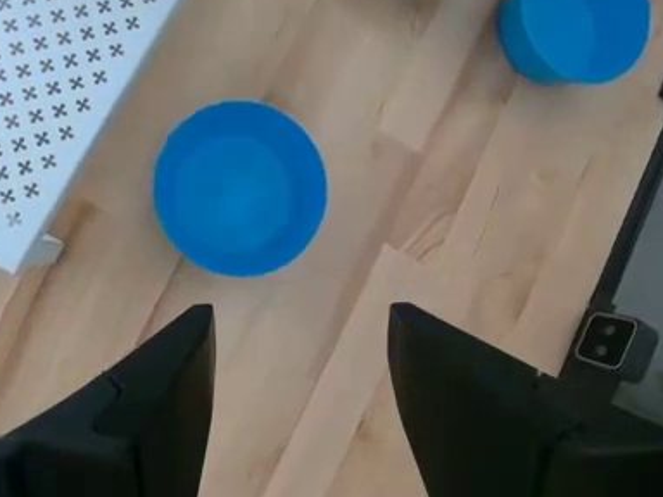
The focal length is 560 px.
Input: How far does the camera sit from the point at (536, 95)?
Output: 20.1 in.
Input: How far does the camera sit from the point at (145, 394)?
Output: 2.6 in.
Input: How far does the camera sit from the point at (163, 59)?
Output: 15.8 in.
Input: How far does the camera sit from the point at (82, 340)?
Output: 15.0 in.
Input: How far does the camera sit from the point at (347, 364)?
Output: 17.7 in.
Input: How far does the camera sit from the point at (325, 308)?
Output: 17.5 in.
